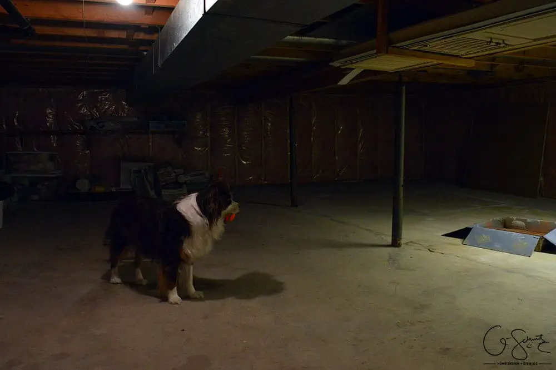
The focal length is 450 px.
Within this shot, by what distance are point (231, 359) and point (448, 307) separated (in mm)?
1446

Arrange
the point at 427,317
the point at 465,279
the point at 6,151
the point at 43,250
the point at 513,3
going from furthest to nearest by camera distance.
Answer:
the point at 6,151, the point at 43,250, the point at 465,279, the point at 427,317, the point at 513,3

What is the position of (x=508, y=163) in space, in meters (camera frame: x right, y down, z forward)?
(3.90, -0.36, 7.64)

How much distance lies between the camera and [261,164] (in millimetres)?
8930

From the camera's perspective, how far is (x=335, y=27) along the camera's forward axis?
3273mm

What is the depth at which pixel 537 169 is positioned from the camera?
7211 mm

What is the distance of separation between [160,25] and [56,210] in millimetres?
4128

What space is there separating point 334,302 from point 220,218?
3.01 ft

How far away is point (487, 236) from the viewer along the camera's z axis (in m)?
4.34

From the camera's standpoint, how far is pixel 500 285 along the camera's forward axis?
3225 millimetres

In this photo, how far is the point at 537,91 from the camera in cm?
739

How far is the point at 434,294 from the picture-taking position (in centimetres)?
304

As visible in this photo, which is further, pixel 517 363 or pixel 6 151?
pixel 6 151

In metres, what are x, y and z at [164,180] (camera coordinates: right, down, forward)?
(-1.87, -0.07, 7.46)

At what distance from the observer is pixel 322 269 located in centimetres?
366

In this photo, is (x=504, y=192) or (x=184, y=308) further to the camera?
(x=504, y=192)

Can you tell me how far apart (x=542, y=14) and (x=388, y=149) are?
7.85 m

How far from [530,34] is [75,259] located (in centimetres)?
373

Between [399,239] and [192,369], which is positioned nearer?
[192,369]

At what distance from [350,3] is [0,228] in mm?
4814

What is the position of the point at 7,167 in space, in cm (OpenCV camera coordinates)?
(-422, -27, 704)

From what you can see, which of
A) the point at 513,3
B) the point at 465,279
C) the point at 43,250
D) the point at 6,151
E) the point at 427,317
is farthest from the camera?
the point at 6,151

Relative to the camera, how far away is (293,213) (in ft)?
20.0
